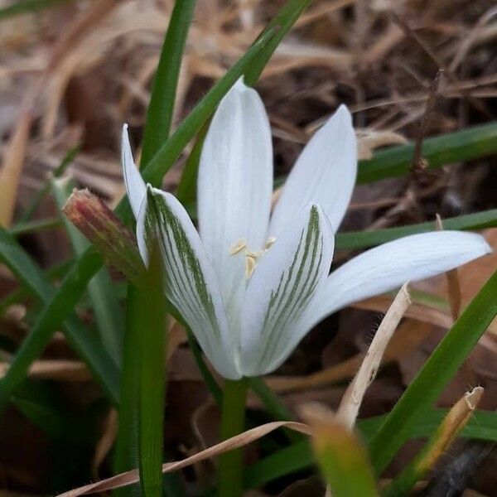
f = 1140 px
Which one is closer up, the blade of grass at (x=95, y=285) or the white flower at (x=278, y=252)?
white flower

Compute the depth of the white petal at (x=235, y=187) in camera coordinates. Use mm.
89

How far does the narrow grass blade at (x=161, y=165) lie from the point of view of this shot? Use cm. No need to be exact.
9

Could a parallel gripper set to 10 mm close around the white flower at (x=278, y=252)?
Nope.

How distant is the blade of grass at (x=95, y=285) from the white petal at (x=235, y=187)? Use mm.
18

